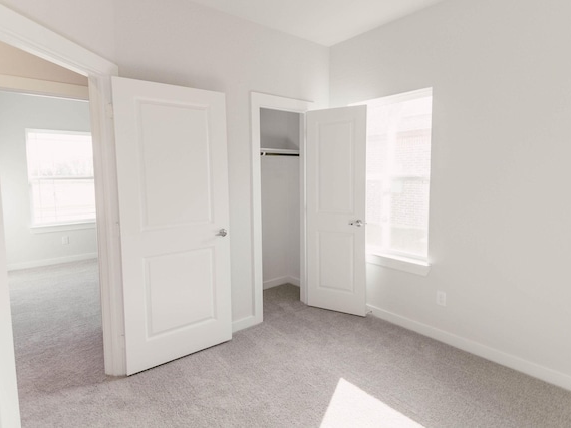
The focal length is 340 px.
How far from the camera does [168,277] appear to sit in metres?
2.63

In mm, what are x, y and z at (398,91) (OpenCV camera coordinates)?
(1040, -1122, 3099)

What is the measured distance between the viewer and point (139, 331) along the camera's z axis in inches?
98.9

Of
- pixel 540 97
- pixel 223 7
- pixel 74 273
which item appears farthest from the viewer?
pixel 74 273

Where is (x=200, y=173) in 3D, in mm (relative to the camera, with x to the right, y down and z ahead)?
(-675, -318, 2725)

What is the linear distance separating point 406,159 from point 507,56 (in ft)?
3.60

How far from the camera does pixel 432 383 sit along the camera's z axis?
2301 mm

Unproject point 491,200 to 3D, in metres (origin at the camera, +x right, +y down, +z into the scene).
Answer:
(1.56, -0.10, 2.53)

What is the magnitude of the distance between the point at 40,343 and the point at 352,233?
2.99 metres

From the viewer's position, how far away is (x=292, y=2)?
2.76m

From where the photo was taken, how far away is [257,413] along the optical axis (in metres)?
2.06

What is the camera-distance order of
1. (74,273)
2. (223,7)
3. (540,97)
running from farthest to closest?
1. (74,273)
2. (223,7)
3. (540,97)

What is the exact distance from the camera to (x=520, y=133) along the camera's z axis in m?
2.35

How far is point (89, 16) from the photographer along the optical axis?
2194 mm

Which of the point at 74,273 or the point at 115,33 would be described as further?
the point at 74,273

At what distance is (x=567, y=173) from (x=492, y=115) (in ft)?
2.11

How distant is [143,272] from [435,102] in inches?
106

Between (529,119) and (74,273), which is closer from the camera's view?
(529,119)

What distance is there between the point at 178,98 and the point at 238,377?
208 cm

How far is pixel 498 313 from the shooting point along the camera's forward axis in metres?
2.54

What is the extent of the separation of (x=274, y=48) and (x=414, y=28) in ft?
4.21

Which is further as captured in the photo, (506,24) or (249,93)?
(249,93)

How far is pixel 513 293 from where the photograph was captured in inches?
96.6
